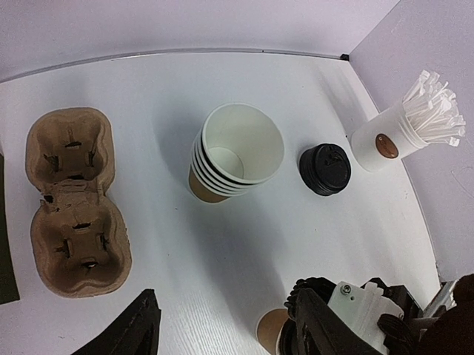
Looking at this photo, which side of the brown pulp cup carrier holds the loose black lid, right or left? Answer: right
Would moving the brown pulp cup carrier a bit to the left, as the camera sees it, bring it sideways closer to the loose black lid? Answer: no
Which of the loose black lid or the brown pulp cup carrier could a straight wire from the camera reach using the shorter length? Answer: the brown pulp cup carrier
